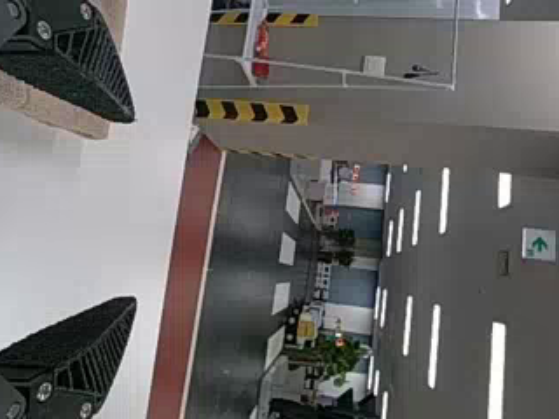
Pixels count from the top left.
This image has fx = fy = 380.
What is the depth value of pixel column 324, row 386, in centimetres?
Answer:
It's about 908.5 centimetres away.
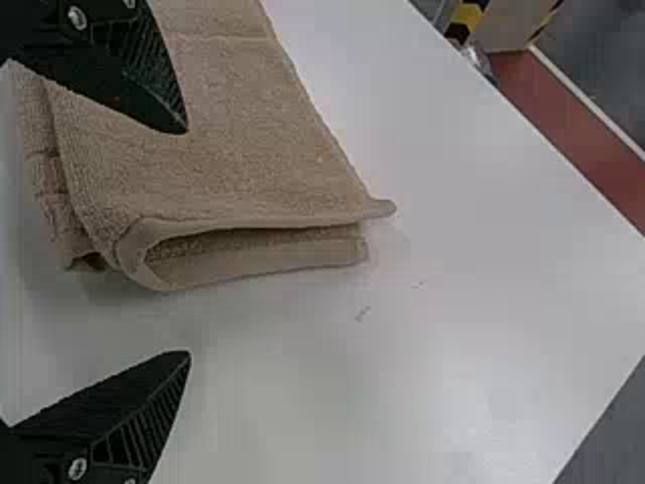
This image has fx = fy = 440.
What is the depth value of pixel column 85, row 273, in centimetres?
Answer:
It's about 22.8 centimetres away.
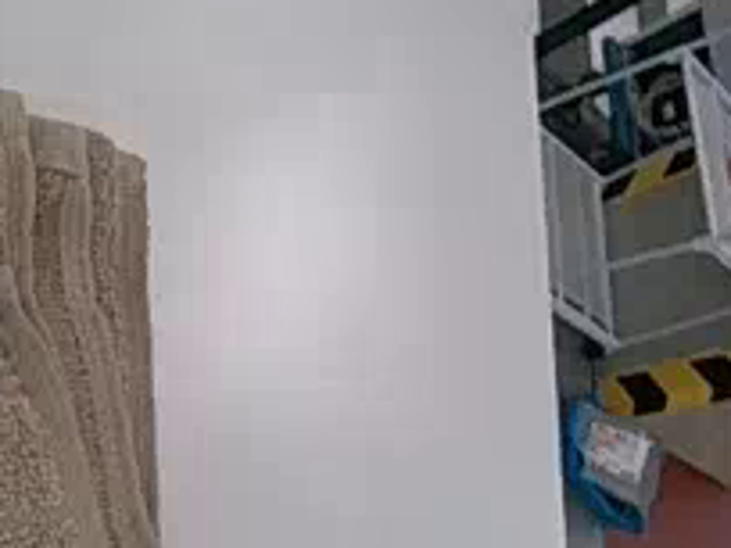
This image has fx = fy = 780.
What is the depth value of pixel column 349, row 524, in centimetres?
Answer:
It's about 28.0 centimetres away.
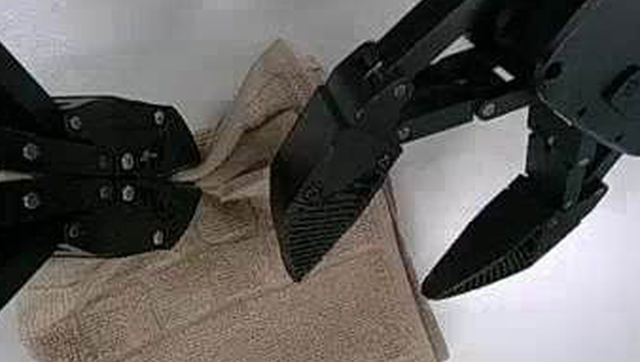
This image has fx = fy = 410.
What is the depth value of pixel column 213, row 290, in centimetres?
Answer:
It's about 21.8 centimetres away.
